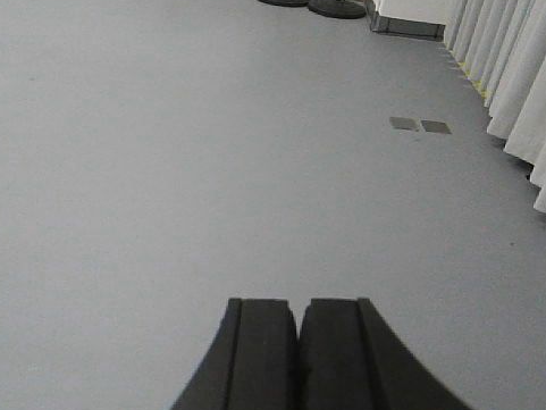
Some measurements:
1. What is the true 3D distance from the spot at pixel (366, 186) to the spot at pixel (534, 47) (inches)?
32 inches
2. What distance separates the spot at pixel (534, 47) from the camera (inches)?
77 inches
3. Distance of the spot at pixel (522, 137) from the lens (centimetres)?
199 centimetres
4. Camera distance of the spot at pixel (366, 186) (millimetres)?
1851 millimetres
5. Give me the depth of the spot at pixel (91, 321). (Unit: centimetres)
127 centimetres
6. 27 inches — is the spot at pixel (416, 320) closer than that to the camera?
no
